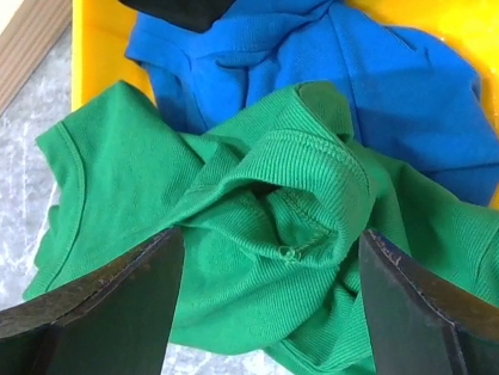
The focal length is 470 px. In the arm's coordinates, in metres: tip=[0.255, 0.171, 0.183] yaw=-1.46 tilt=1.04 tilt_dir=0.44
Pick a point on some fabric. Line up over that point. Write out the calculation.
Fabric: pixel (276, 244)
Where the gripper would land: (329, 235)
Offset right in the picture: about -0.038 m
Offset up in the picture: about -0.005 m
Picture right, in the arm's axes = (cos(yaw), sin(yaw)) = (cos(-1.46), sin(-1.46)) = (0.111, -0.994)
Picture up, in the arm's axes = (-sin(yaw), cos(yaw)) = (0.994, 0.111)
Move = offset right * picture right + offset up * picture up = -0.038 * (0.111, -0.994) + (-0.005) * (0.994, 0.111) = (-0.009, 0.037) m
Goal = tip + move = (0.255, 0.171) + (-0.009, 0.037) = (0.246, 0.208) m
Distance to move = sqrt((-0.009)^2 + 0.037^2) = 0.038 m
Lined up to begin with (within 0.02 m)? 0.038 >= 0.02, so no
